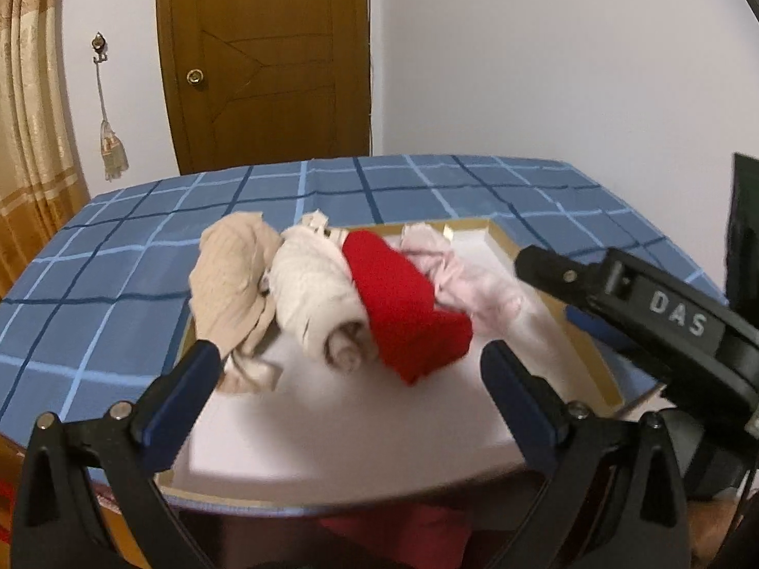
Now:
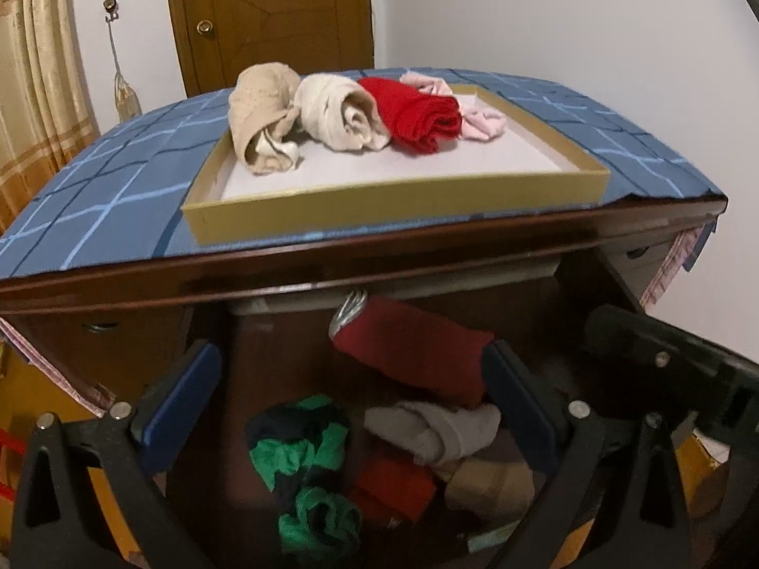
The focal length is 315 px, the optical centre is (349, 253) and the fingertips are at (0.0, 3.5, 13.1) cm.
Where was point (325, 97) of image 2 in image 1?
[306, 316]
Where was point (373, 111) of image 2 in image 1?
[364, 328]
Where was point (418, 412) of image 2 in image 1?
out of view
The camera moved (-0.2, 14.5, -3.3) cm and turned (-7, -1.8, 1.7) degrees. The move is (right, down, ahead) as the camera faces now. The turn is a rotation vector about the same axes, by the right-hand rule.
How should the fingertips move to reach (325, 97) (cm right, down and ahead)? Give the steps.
Same point in image 1: (306, 316)
Lens distortion: too large to triangulate
Depth by eye: about 23.3 cm
Right of the camera: about -1.9 cm
Down from the camera: about -12.7 cm
Offset = (right, down, depth) - fingertips = (-1.9, -12.7, 23.3) - (0.0, 3.5, 13.1) = (-1.9, -16.2, 10.2) cm
Between the fingers? no
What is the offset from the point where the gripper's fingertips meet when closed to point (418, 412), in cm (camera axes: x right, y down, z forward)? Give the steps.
Same point in image 1: out of view, so can't triangulate
Depth by eye: about 21.2 cm
Right of the camera: about 5.2 cm
Down from the camera: about 12.0 cm
Offset = (right, down, depth) - fingertips = (5.2, 12.0, 21.2) - (0.0, 3.5, 13.1) = (5.2, 8.5, 8.1) cm
Between the fingers? no
